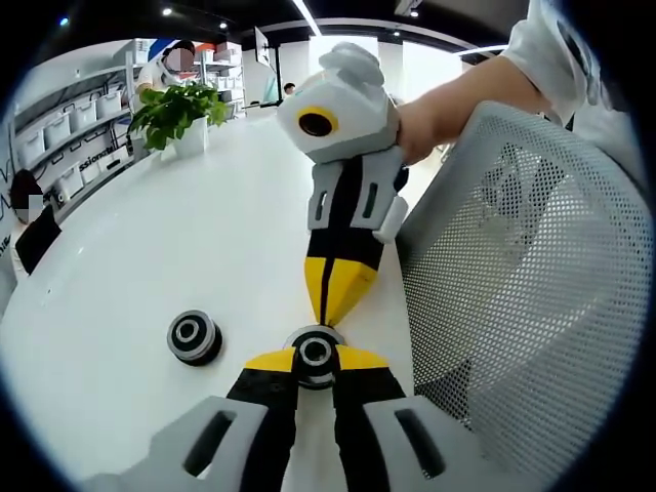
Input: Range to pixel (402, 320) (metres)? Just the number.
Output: 0.158
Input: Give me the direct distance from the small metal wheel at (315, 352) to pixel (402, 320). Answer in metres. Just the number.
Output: 0.076
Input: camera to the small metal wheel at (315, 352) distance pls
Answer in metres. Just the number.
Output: 0.124
